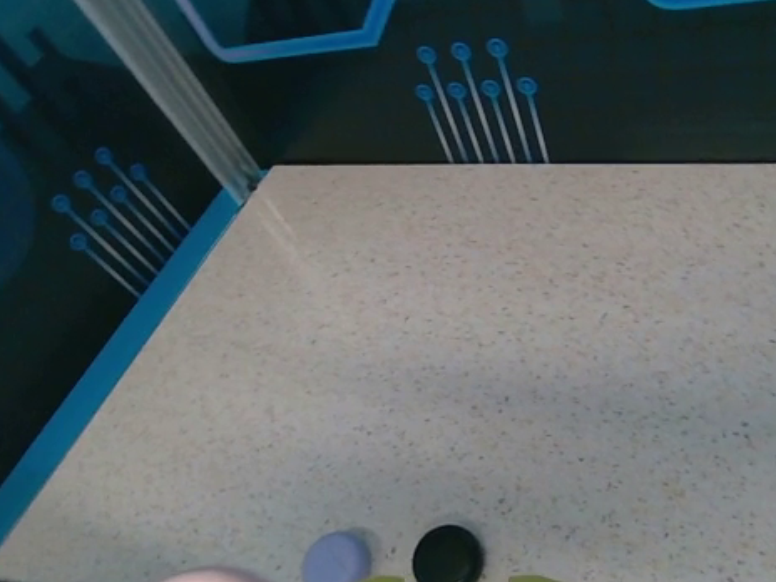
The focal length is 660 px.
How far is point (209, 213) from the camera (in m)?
0.843
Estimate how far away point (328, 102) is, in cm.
71.4
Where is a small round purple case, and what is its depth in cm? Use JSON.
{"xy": [342, 561], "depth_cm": 45.9}
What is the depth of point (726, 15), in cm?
47.5
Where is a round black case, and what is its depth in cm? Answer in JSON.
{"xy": [449, 561], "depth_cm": 43.2}
